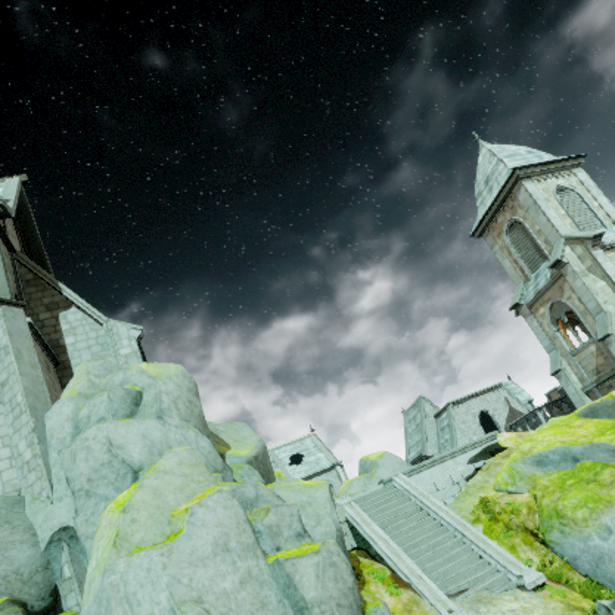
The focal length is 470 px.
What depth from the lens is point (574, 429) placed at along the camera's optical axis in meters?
18.5

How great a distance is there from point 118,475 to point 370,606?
268 inches

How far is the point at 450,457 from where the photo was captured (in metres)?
20.0

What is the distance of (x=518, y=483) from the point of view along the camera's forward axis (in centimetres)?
1699

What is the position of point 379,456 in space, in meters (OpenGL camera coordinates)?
(4.60, -9.53, -28.55)

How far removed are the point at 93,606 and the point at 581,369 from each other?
26.7 metres

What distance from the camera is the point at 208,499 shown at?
9.20m

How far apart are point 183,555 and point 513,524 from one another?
40.5 feet

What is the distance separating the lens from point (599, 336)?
2377 centimetres

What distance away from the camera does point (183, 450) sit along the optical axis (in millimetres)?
10798

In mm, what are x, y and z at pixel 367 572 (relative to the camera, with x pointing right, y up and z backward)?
(1878, -8250, -13523)

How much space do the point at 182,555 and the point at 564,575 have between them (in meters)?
11.3

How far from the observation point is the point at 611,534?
42.4ft

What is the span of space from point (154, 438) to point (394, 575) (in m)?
8.47

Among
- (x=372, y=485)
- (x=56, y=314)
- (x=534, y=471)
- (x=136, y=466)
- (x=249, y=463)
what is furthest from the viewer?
(x=372, y=485)

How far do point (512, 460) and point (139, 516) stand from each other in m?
14.8

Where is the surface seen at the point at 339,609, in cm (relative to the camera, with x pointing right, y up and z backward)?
(65, -608, -869)

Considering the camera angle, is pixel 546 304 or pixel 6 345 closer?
pixel 6 345

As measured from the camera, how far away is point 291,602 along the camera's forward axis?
8.42 meters

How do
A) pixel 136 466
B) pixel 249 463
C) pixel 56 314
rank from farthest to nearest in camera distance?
pixel 56 314, pixel 249 463, pixel 136 466

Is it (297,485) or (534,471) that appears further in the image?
(534,471)

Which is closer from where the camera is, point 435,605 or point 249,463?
point 435,605

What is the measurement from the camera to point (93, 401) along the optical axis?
13.2 m
